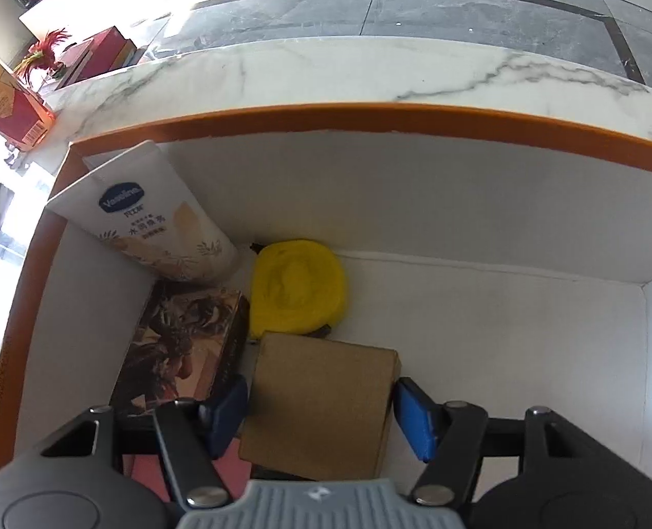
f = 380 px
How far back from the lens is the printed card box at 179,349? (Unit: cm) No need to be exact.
18 cm
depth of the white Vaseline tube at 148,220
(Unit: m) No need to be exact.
0.16 m
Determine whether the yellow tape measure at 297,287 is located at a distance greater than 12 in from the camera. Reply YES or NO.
NO
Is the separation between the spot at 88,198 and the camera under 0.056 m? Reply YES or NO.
NO
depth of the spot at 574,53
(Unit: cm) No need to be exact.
74 cm
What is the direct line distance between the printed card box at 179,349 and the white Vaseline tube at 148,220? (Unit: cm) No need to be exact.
7 cm
